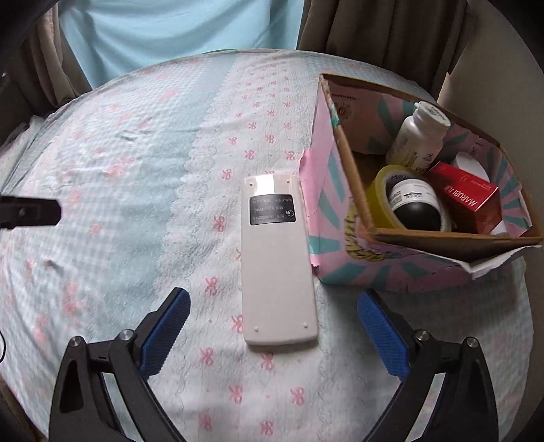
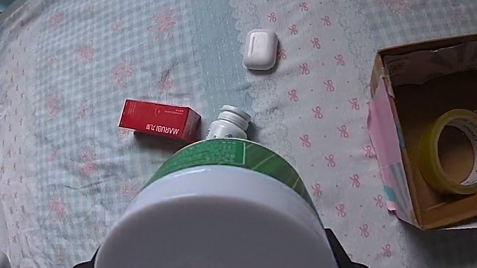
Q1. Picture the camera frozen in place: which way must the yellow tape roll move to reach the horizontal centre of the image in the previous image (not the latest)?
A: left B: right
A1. A

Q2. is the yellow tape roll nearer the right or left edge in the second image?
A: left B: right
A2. B

